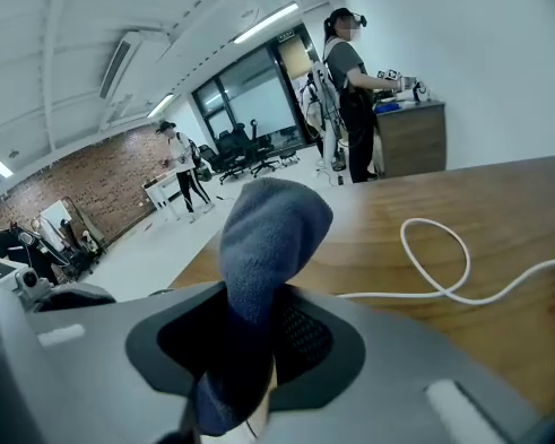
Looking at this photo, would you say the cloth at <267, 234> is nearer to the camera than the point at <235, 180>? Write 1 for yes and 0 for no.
1
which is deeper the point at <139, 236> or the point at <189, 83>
The point at <189, 83>.
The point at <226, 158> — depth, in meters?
3.76 m.
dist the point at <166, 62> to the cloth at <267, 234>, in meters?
3.92 m.
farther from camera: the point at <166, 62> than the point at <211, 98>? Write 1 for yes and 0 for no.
0
